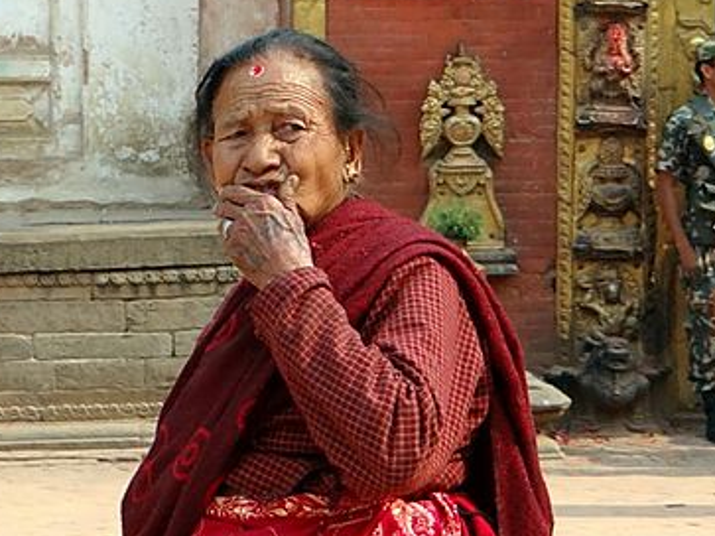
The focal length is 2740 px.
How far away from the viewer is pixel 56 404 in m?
11.9

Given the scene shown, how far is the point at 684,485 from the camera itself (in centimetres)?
1093

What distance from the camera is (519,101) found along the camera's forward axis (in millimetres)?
12458

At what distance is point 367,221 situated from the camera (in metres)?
4.16

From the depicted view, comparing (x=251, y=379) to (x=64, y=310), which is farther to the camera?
(x=64, y=310)

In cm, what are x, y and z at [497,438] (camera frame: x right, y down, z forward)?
(21, 26, 416)

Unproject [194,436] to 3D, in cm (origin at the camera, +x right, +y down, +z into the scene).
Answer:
(-25, 25, 415)

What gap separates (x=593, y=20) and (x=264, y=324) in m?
8.62

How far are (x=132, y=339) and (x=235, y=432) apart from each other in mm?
7824

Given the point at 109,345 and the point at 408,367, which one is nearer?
the point at 408,367

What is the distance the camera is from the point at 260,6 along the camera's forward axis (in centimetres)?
1357

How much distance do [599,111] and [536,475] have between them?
8.28 metres

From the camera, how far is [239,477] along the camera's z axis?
411cm

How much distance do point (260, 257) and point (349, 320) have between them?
160mm

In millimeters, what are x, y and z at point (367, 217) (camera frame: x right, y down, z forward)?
(15, -76, 4176)

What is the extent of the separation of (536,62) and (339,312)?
28.3 feet

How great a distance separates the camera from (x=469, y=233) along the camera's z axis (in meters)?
12.4

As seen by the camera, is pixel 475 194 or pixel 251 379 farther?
pixel 475 194

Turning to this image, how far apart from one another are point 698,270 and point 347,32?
1.92 metres

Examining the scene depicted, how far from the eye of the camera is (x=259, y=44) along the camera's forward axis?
427cm

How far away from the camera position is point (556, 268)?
1256 centimetres
